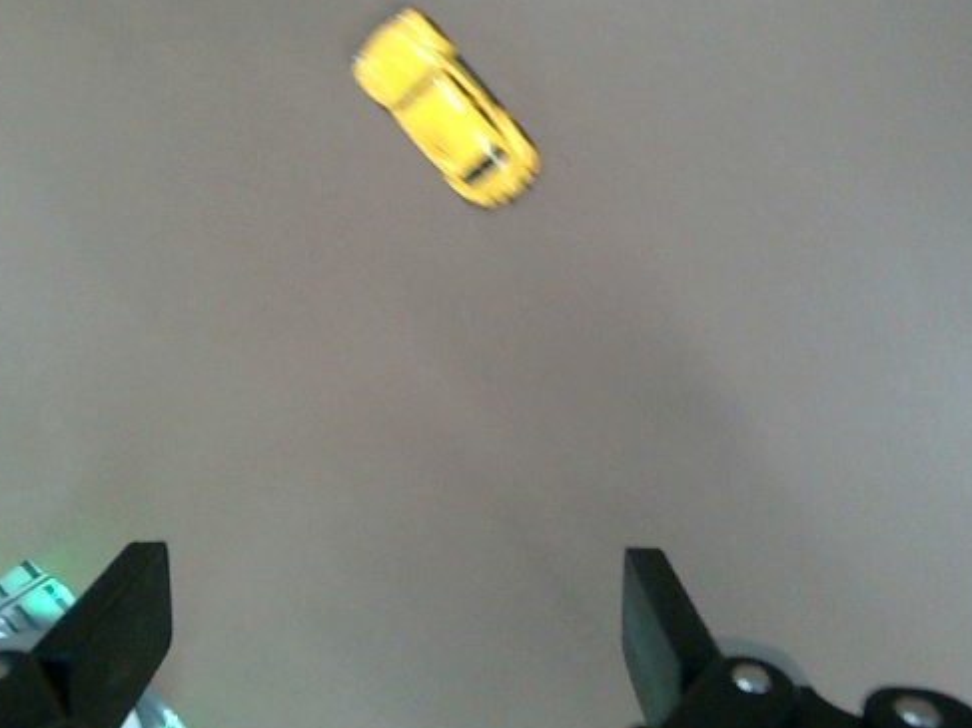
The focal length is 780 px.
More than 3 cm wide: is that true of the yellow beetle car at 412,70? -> yes
